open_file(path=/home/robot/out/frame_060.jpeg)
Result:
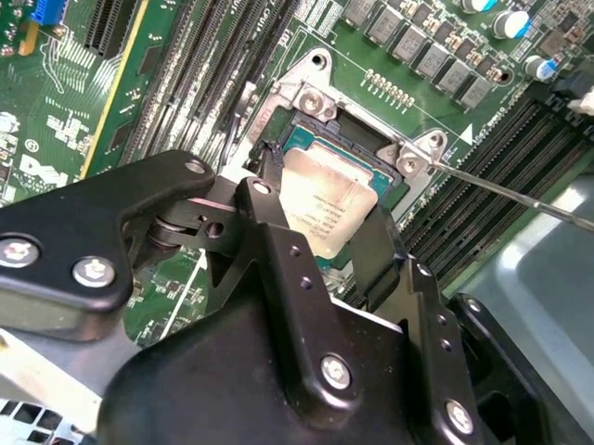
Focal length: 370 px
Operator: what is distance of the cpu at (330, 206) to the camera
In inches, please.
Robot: approx. 6.0in
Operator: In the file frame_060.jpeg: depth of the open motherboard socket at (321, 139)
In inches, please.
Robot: approx. 5.6in
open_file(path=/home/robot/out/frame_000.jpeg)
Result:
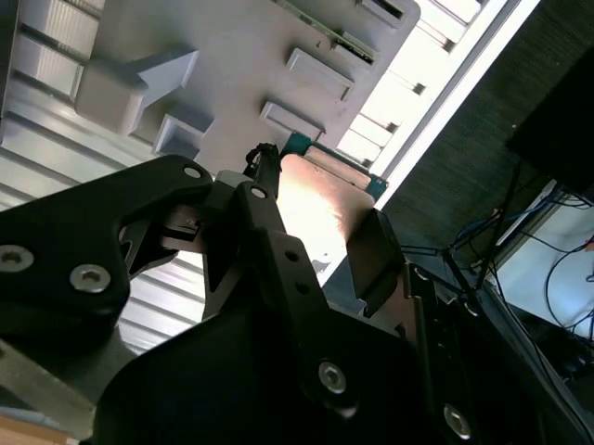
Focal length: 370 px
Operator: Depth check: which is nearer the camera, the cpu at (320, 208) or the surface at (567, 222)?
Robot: the cpu at (320, 208)
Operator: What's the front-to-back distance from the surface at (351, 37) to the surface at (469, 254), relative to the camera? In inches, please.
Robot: approx. 42.4in
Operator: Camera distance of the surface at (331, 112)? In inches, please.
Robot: approx. 12.6in
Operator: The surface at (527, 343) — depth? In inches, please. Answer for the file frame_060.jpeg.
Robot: approx. 5.7in
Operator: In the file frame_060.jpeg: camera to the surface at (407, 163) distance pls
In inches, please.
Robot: approx. 5.8in
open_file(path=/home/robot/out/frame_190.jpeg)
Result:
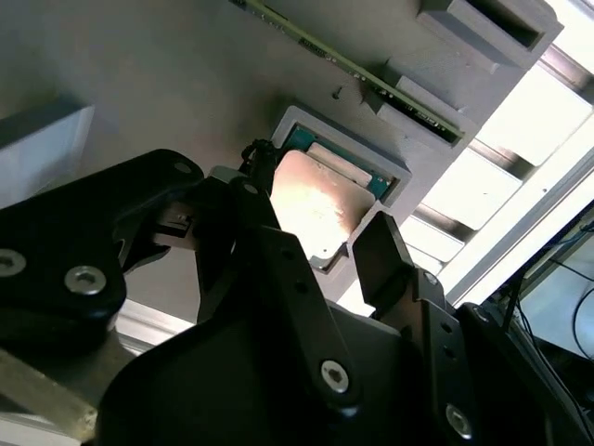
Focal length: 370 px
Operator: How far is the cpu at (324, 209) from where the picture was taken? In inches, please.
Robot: approx. 6.0in
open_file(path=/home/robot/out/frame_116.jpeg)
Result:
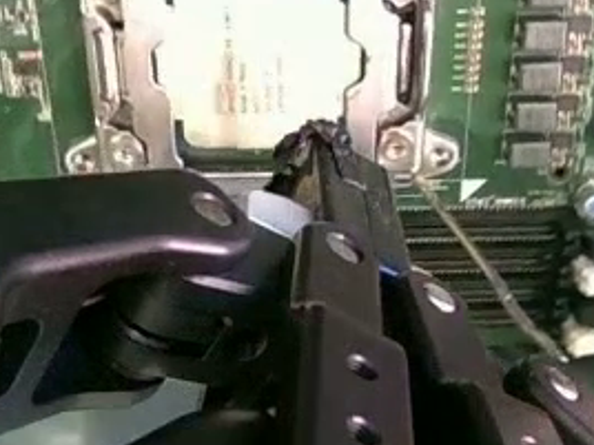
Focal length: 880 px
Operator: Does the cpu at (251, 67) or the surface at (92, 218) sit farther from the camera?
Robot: the cpu at (251, 67)
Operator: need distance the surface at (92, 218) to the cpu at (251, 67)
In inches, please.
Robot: approx. 4.7in
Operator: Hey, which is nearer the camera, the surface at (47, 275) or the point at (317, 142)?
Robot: the surface at (47, 275)
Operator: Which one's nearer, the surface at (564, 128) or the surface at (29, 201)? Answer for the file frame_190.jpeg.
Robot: the surface at (29, 201)
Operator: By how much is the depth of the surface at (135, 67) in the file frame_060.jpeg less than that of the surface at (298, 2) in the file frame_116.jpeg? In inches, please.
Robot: 3.7in
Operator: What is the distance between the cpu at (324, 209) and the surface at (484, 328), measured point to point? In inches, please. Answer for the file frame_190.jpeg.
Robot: approx. 2.9in
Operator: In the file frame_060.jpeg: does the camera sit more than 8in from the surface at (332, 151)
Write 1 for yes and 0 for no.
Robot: 0
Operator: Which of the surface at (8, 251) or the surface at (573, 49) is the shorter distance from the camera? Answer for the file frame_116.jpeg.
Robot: the surface at (8, 251)
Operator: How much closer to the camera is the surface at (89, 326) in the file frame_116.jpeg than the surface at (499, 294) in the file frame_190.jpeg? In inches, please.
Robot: 43.6in
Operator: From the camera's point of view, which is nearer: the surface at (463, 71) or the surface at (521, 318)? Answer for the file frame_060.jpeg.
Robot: the surface at (463, 71)
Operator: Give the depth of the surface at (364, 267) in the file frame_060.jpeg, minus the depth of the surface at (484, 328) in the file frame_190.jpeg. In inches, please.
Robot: 1.4in
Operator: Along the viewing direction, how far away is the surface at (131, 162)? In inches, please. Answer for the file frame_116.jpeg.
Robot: approx. 9.0in
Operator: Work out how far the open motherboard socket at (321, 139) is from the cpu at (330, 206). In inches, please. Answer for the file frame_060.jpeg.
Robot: approx. 1.1in
